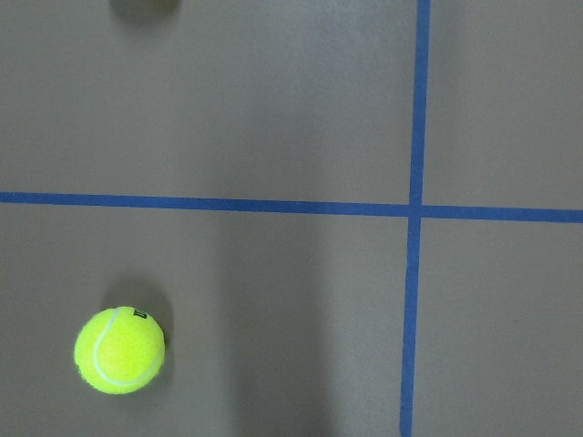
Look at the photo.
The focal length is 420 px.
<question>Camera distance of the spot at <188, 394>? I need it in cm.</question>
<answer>Maybe 37.0 cm.</answer>
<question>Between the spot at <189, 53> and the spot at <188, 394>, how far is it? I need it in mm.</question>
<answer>Estimated: 298 mm.</answer>
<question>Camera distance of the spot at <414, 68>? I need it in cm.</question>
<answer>Roughly 33.7 cm from the viewpoint.</answer>
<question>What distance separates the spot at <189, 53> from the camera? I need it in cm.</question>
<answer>Roughly 36.0 cm.</answer>
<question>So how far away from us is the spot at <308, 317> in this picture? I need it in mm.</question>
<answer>That's 354 mm.</answer>
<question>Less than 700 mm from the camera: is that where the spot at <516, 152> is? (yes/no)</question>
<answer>Yes</answer>
